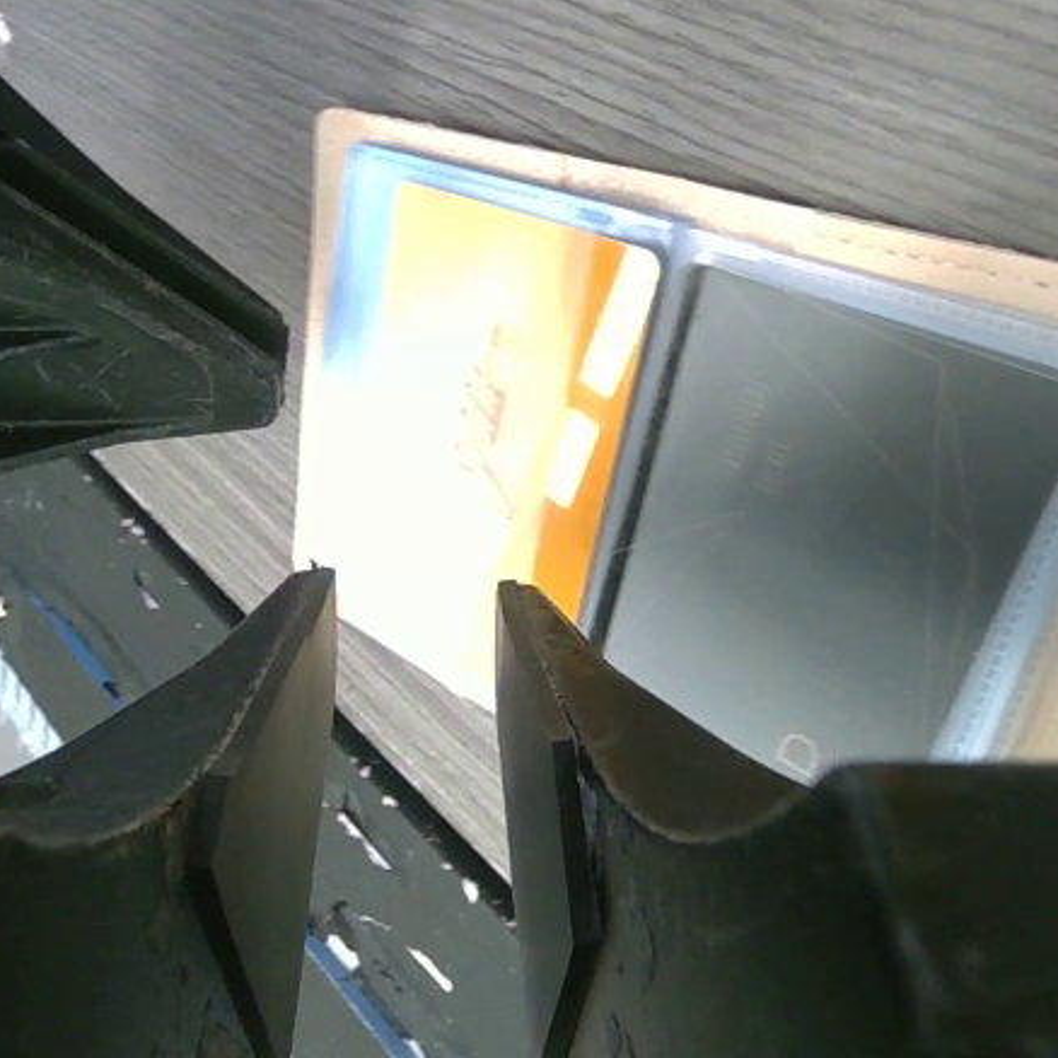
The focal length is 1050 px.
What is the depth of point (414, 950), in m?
0.242
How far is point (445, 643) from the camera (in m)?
0.205
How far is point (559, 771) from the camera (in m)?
0.081
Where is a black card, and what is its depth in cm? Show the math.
Location: (865, 443)
Endpoints: (644, 481), (1002, 597)
Span in pixels = sqrt((1002 - 644)**2 + (597 - 481)**2) = 376 px
True span ~ 5.2 cm
Depth = focal length * true span / span in pixels = 1050 * 5.2 / 376 = 14.5 cm
